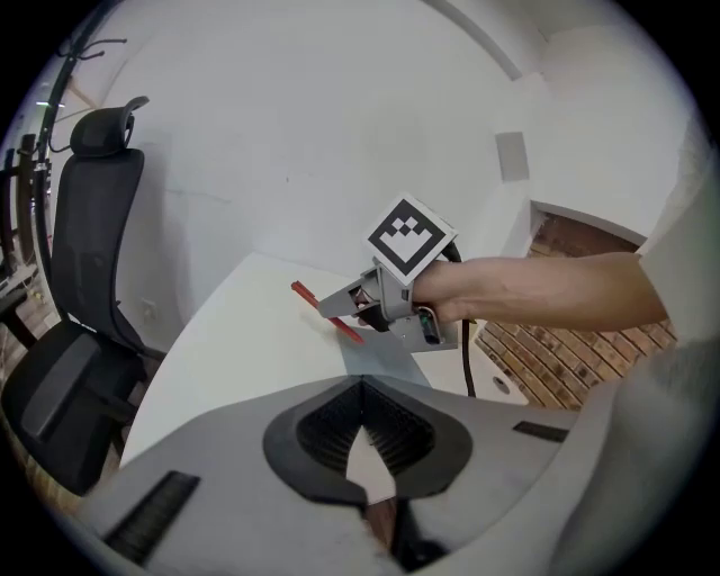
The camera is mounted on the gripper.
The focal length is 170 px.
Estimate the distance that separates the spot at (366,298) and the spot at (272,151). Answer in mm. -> 566
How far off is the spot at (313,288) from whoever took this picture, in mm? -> 477
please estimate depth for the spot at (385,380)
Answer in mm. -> 98
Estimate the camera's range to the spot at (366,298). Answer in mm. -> 192
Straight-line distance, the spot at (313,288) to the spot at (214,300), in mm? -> 255
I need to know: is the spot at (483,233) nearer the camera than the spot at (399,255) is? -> No.
